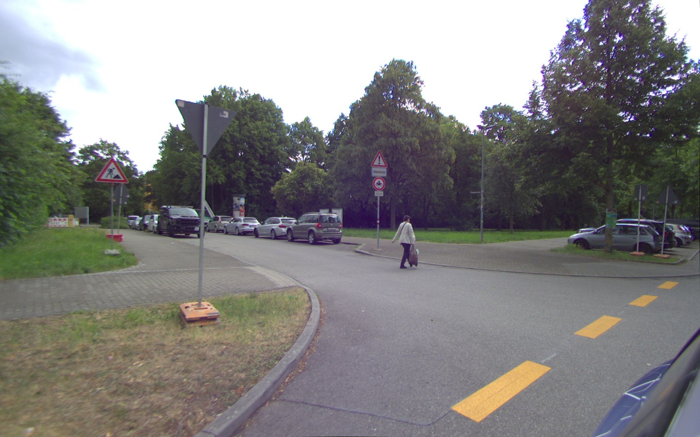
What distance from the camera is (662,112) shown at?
1385 centimetres

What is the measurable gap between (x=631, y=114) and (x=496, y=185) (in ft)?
49.0

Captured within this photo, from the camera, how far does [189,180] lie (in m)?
45.0

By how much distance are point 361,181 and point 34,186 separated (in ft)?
81.5

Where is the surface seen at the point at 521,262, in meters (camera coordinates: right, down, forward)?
(6.14, 1.63, 12.64)

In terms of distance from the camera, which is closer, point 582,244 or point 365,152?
point 582,244

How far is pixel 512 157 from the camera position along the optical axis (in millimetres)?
16960

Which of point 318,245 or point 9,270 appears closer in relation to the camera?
point 9,270

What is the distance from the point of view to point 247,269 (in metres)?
9.36

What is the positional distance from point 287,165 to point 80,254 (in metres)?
43.1

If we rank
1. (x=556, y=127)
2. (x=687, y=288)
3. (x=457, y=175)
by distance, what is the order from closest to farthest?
(x=687, y=288)
(x=556, y=127)
(x=457, y=175)

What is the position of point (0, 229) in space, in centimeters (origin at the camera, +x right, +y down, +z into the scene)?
(-996, 43, 1045)

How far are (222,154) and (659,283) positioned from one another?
47.3m

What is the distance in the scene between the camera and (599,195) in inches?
1873

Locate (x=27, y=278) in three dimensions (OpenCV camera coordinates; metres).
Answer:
(-6.06, 1.18, 6.89)

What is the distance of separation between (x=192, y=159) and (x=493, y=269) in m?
42.1

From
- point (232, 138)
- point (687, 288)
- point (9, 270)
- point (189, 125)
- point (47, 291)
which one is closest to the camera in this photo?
point (189, 125)

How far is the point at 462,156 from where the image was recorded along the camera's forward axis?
1668 inches

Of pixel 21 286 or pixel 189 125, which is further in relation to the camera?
pixel 21 286

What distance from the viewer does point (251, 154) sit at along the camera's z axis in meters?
47.6

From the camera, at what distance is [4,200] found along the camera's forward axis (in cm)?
971

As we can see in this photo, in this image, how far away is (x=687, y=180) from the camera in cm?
3353

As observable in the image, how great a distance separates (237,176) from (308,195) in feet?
44.8
